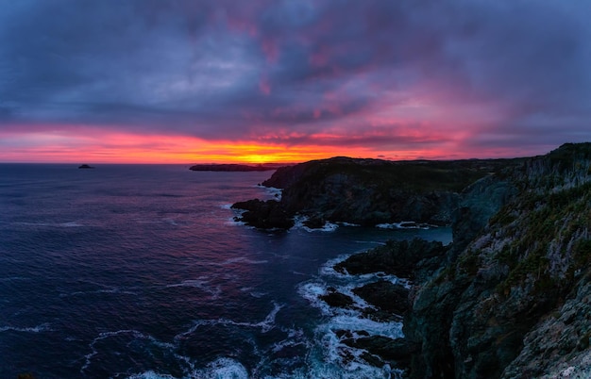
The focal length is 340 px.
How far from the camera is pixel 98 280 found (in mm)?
57969

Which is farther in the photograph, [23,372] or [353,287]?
[353,287]

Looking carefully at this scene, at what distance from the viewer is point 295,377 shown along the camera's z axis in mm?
34344

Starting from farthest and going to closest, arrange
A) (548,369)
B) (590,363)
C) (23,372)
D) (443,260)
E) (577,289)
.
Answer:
(443,260), (23,372), (577,289), (548,369), (590,363)

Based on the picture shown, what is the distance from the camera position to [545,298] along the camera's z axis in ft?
61.5

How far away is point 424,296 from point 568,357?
17151mm

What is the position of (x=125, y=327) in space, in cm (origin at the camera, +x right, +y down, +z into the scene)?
(-2144, 1740, 4341)

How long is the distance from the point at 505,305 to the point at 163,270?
5768 centimetres

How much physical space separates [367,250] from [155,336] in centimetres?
4680

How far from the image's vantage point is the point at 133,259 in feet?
229

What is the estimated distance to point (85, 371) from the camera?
3494cm

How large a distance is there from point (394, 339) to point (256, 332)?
16.5 metres

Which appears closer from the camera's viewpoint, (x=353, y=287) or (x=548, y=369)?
(x=548, y=369)

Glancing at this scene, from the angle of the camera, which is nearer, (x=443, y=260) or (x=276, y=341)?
(x=276, y=341)

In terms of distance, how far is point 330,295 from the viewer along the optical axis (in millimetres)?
52000

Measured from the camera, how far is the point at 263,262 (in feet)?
233

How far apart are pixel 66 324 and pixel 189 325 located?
606 inches

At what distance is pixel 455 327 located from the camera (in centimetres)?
2408

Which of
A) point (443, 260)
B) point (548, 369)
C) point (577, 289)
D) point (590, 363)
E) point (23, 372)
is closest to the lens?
point (590, 363)

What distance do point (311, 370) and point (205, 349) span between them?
12.5 meters

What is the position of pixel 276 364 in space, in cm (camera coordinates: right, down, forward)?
(-205, 1855, 3653)

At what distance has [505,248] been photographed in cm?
2581

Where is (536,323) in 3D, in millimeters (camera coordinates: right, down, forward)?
(12740, 7106, 18219)
